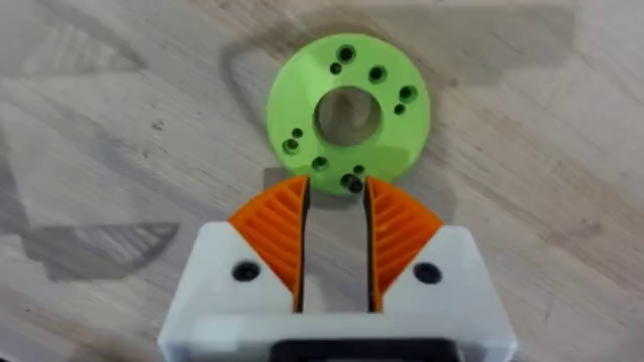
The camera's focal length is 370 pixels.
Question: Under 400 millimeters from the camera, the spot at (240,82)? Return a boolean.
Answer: true

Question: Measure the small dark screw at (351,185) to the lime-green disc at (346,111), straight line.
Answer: 44 millimeters

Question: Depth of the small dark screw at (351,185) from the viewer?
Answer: 214 millimeters

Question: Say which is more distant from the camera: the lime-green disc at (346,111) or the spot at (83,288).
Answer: the spot at (83,288)

